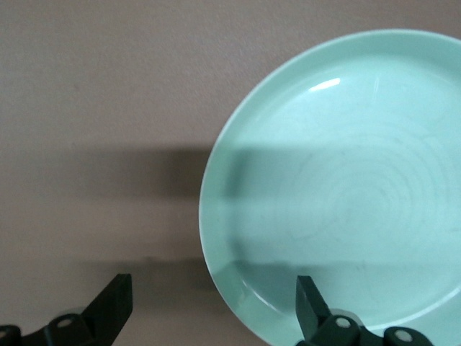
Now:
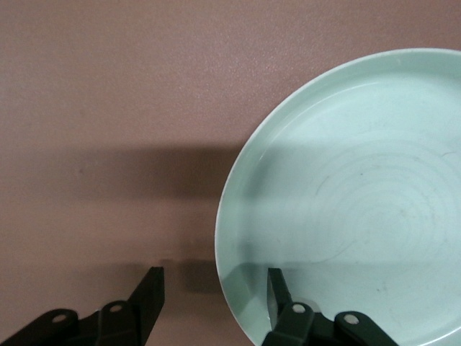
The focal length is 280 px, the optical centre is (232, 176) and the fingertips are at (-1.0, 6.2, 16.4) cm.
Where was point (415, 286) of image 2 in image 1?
[393, 265]
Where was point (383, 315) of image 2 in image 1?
[362, 293]
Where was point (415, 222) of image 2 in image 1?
[395, 202]
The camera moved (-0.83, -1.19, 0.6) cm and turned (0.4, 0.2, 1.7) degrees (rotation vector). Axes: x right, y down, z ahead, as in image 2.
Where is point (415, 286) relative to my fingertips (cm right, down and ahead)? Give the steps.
Same point in image 1: (393, 265)
Lens distortion: small
With the camera's turn undone = (393, 265) rotated by (-0.4, -0.2, -1.7) degrees = (395, 262)
Shift in y = 262 - 286 = -24 px
Pixels from centre = 262 - 176 = 86 px
Depth = (focal length * move down - pixels from centre * move ahead) / shift = (280 * (-1.19) - 86 * 0.6) / (-24) = (-333.2 - 51.6) / (-24) = -384.8 / (-24) = 16.0 cm
Right of the camera: about 10.6 cm
Down from the camera: about 6.4 cm
From the fingertips = (right, down, depth) - fingertips = (10.6, 6.4, 16.0) - (-1.0, 6.2, 16.4) = (11.6, 0.2, -0.4) cm
Between the fingers? no
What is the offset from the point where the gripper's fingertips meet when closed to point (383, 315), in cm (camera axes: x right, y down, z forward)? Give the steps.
Same point in image 1: (362, 293)
Lens distortion: small
With the camera's turn undone = (362, 293) rotated by (-0.4, -0.2, -1.7) degrees = (365, 291)
Shift in y = 291 - 315 = -24 px
Pixels from centre = 291 - 176 = 115 px
Depth = (focal length * move down - pixels from centre * move ahead) / shift = (280 * (-1.19) - 115 * 0.6) / (-24) = (-333.2 - 69) / (-24) = -402.2 / (-24) = 16.8 cm
Right of the camera: about 9.2 cm
Down from the camera: about 8.5 cm
From the fingertips = (right, down, depth) - fingertips = (9.2, 8.5, 16.8) - (-1.0, 6.2, 16.4) = (10.2, 2.3, 0.4) cm
Between the fingers? no
